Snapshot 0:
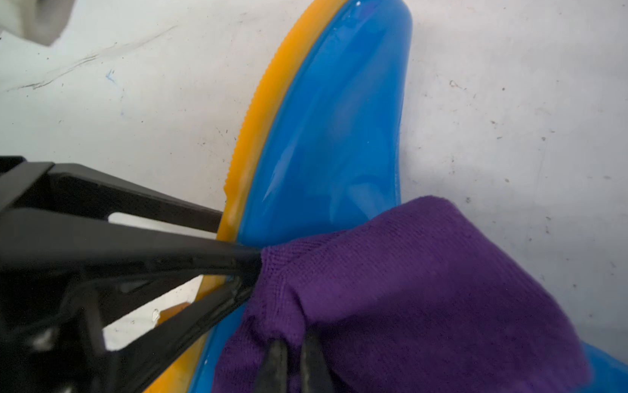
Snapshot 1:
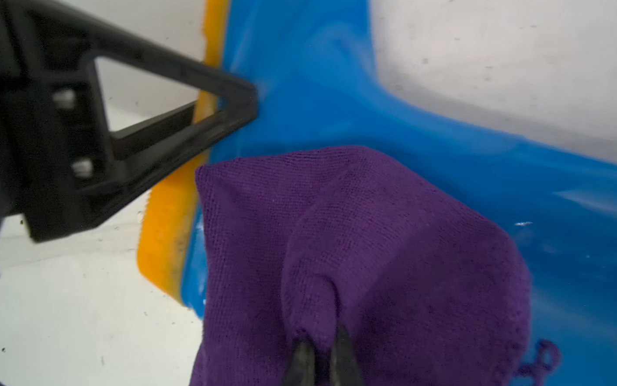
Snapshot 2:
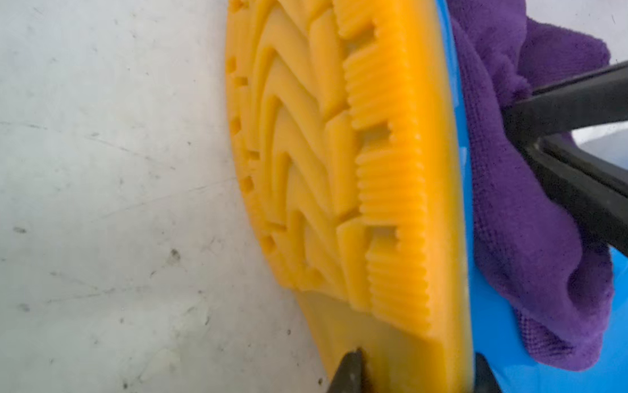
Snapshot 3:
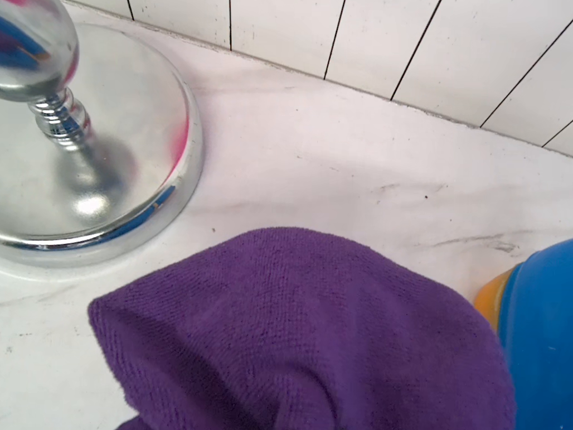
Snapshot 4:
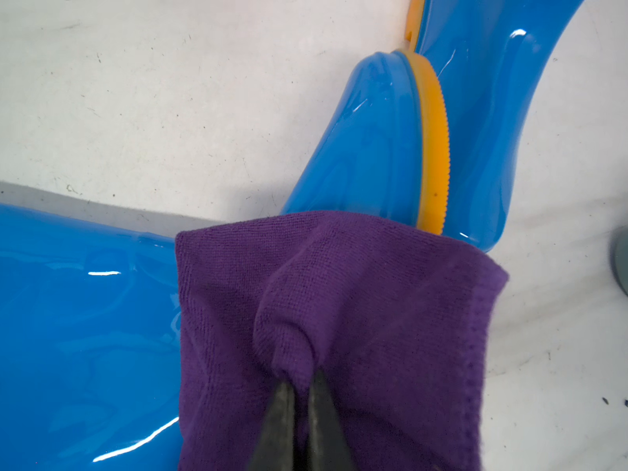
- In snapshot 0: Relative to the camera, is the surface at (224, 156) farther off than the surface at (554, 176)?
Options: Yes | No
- Yes
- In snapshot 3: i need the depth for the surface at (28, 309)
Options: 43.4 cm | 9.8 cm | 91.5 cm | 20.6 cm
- 20.6 cm
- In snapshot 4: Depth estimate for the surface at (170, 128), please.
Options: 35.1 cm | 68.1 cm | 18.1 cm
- 18.1 cm
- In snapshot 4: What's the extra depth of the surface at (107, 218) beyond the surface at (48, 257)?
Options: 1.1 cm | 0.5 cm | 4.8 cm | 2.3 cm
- 2.3 cm
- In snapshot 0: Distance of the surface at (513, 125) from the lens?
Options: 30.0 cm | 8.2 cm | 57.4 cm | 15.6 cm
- 15.6 cm
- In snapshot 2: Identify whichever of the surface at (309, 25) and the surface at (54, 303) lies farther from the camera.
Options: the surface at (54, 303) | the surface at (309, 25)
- the surface at (54, 303)
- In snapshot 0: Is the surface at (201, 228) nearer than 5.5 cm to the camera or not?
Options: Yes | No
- No
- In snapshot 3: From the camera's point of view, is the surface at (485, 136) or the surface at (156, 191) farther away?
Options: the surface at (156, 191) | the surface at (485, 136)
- the surface at (485, 136)
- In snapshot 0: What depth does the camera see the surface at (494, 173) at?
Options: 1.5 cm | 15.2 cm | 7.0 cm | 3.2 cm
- 15.2 cm
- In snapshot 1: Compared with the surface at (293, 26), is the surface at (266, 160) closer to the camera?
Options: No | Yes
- Yes
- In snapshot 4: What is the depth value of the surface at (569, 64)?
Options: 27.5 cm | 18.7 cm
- 27.5 cm
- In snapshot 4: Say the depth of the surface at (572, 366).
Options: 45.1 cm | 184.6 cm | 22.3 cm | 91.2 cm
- 22.3 cm
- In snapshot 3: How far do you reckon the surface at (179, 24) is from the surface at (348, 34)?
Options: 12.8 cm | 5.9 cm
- 12.8 cm
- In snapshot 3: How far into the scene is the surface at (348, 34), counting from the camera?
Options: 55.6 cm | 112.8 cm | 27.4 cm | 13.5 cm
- 27.4 cm
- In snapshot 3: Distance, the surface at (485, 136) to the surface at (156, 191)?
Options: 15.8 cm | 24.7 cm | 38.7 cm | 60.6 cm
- 24.7 cm
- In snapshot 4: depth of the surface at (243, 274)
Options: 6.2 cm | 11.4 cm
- 11.4 cm
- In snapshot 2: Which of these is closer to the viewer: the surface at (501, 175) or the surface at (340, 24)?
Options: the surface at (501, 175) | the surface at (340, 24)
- the surface at (340, 24)
